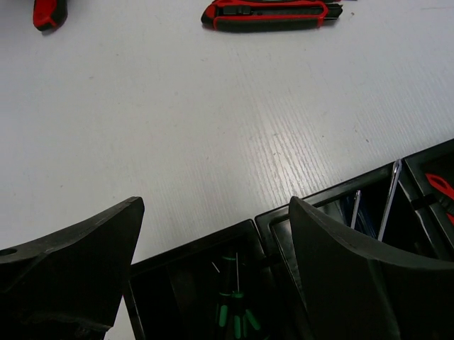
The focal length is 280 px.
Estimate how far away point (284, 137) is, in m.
0.30
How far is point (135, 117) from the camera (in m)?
0.34
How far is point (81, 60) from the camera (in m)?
0.37
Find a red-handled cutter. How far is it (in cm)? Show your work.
Position in the image: (229, 15)
Opposite edges: (202, 16), (338, 16)
Size in the image = 338 − 202 = 136 px
Actual size ≈ 15.7 cm
Depth = focal length × actual size / size in the image = 280 × 15.7 / 136 = 32.3 cm
